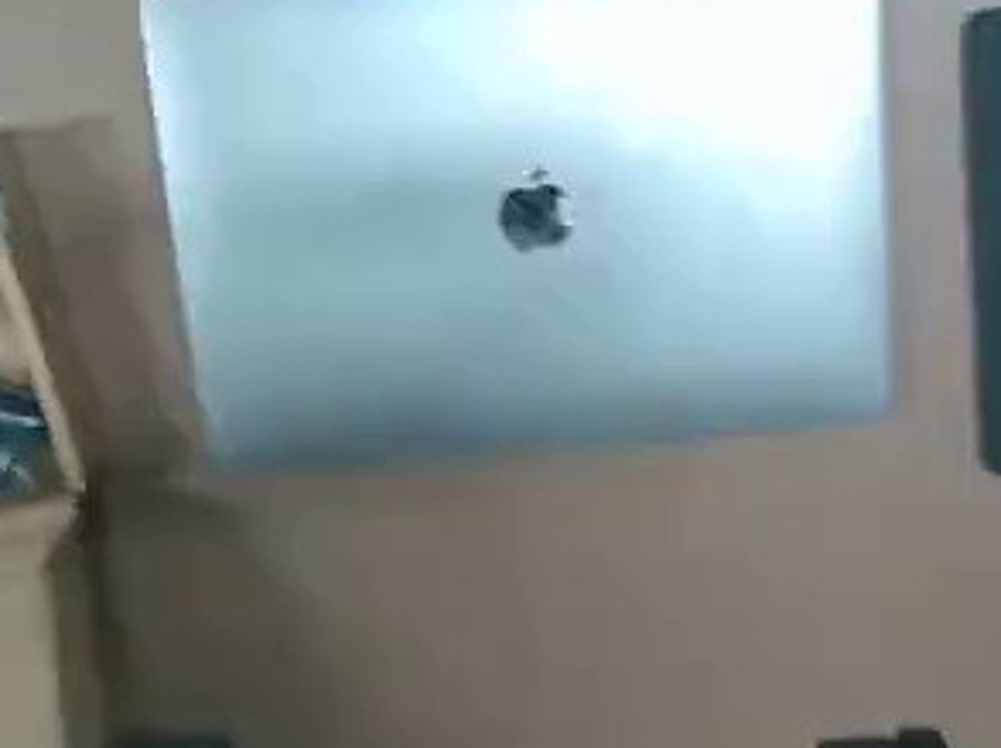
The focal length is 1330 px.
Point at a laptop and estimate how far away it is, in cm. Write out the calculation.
Pixel: (503, 199)
Endpoints: (176, 227), (881, 175)
Apparent span = sqrt((881 - 176)^2 + (227 - 175)^2) = 707 px
Actual span: about 30.4 cm
Depth = focal length * actual span / apparent span = 1330 * 30.4 / 707 = 57.2 cm
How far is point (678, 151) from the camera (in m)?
0.56
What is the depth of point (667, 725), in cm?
62.8
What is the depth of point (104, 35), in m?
0.55
